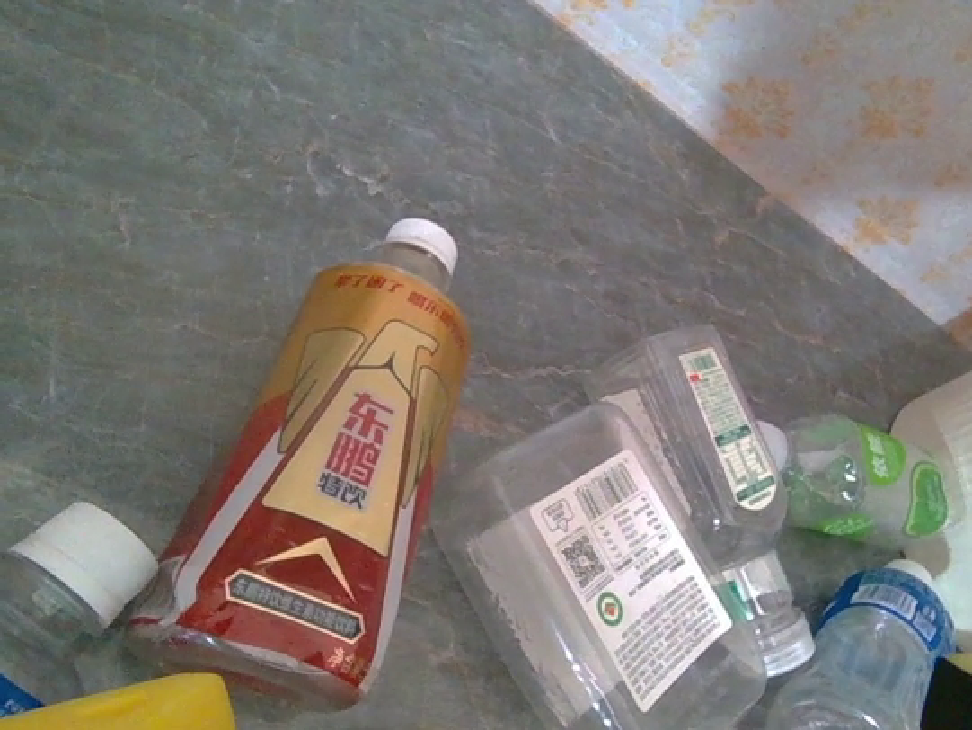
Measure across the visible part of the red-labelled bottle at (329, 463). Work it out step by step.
True size: about 6.1 cm
Edge pixels: (249, 417), (422, 517)
Size in the image = sqrt((422 - 249)^2 + (517 - 417)^2) = 200 px
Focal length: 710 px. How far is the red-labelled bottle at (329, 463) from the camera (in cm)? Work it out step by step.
Distance from the camera = focal length * true size / size in the image = 710 * 6.1 / 200 = 21.7 cm
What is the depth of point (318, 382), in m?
0.217
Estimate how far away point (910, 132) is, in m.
0.494
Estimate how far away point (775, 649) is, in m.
0.315
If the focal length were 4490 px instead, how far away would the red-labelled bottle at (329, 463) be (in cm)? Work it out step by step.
Distance from the camera = focal length * true size / size in the image = 4490 * 6.1 / 200 = 136.9 cm
